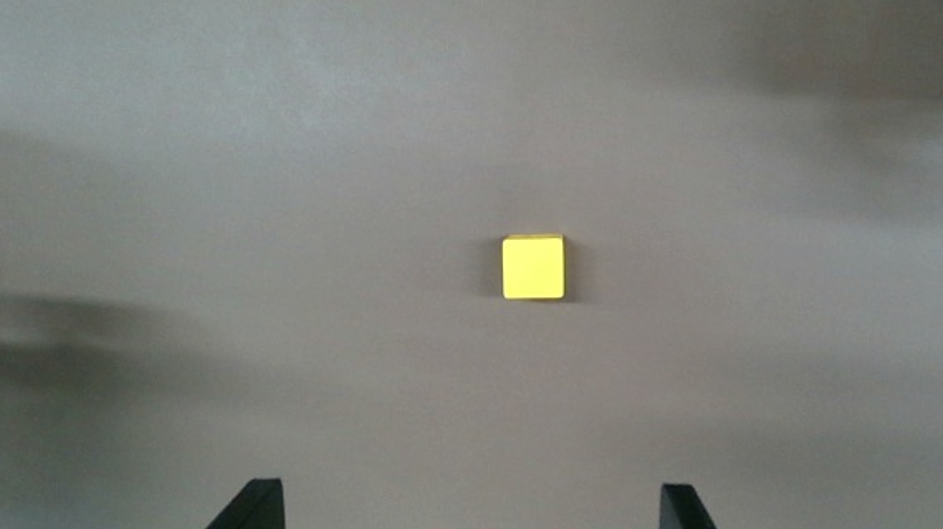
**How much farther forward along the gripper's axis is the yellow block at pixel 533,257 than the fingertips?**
37.2 cm.

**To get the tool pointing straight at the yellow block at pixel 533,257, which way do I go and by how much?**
2.5 cm right, 2.5 cm up.

